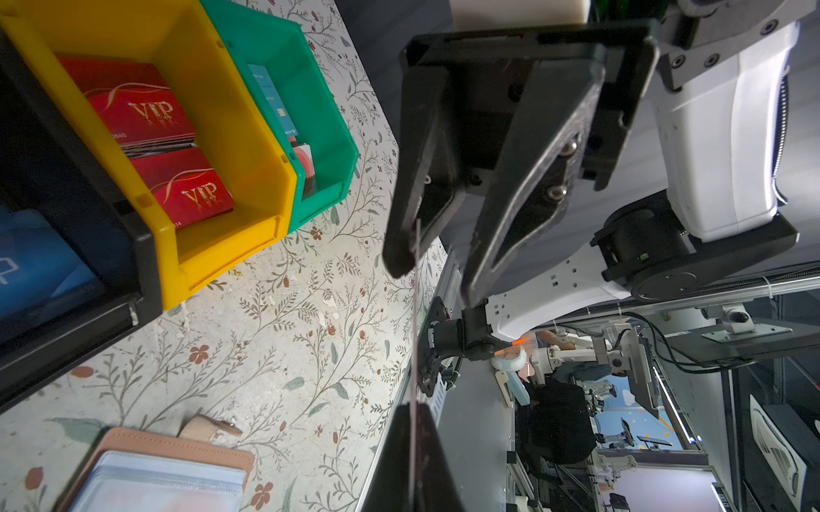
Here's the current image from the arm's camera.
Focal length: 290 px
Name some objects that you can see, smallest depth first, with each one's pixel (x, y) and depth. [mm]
1. red VIP card: [133, 100]; 212 mm
2. yellow plastic bin: [178, 37]; 219 mm
3. red VIP card: [183, 182]; 236 mm
4. green plastic bin: [279, 45]; 309 mm

